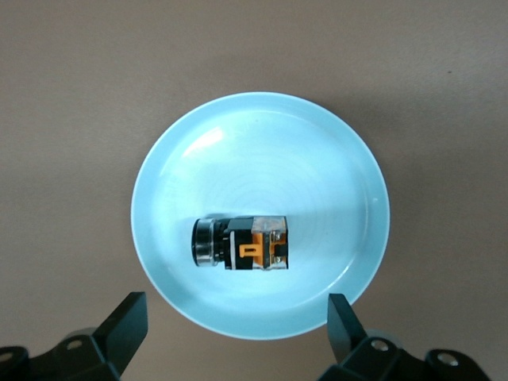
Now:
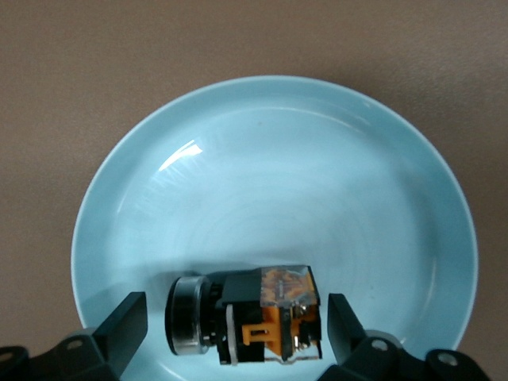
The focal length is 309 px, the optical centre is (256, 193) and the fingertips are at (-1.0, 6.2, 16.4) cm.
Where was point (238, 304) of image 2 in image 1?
[237, 231]
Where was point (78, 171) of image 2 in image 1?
[135, 146]
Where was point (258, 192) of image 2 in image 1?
[254, 165]
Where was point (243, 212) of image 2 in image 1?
[243, 178]
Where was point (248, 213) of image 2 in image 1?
[247, 179]
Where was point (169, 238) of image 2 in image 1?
[193, 194]
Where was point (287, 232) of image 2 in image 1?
[272, 193]
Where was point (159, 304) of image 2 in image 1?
[188, 232]
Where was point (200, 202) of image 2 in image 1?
[215, 171]
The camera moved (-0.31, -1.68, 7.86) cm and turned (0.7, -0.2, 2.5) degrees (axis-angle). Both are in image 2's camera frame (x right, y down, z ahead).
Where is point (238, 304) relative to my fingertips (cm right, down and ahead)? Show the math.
Same point in image 1: (237, 231)
Lens distortion: small
Corrected for the turn = (237, 231) rotated by (-0.7, 0.2, -2.5) degrees = (240, 236)
Disparity in y = 236 - 304 = -68 px
Pixels from centre = 236 - 193 = 43 px
Depth = (focal length * move down - pixels from centre * move ahead) / disparity = (309 * (-1.68) - 43 * 7.86) / (-68) = (-519.12 - 337.98) / (-68) = -857.1 / (-68) = 12.6 cm
Right of the camera = (x - centre x) * depth / focal length = (238 - 256) * 12.6 / 309 = -0.7 cm
Down from the camera = (y - centre y) * depth / focal length = (304 - 193) * 12.6 / 309 = 4.5 cm
From the fingertips = (right, down, depth) - fingertips = (-0.7, 4.5, 12.6) - (-1.0, 6.2, 16.4) = (0.3, -1.7, -3.8) cm
Between the fingers? no
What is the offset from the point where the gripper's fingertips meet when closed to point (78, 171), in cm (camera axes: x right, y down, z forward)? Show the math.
Same point in image 1: (135, 146)
Lens distortion: small
Corrected for the turn = (135, 146) rotated by (-0.7, 0.2, -2.5) degrees = (135, 155)
Disparity in x = 135 - 78 = 57 px
Pixels from centre = 135 - 256 = -121 px
Depth = (focal length * move right - pixels from centre * move ahead) / disparity = (309 * (-0.31) - (-121) * 7.86) / 57 = (-95.79 - (-951.06)) / 57 = 855.27 / 57 = 15.0 cm
Right of the camera = (x - centre x) * depth / focal length = (78 - 256) * 15.0 / 309 = -8.6 cm
Down from the camera = (y - centre y) * depth / focal length = (171 - 193) * 15.0 / 309 = -1.1 cm
From the fingertips = (right, down, depth) - fingertips = (-8.6, -1.1, 15.0) - (-1.0, 6.2, 16.4) = (-7.6, -7.3, -1.4) cm
Between the fingers? no
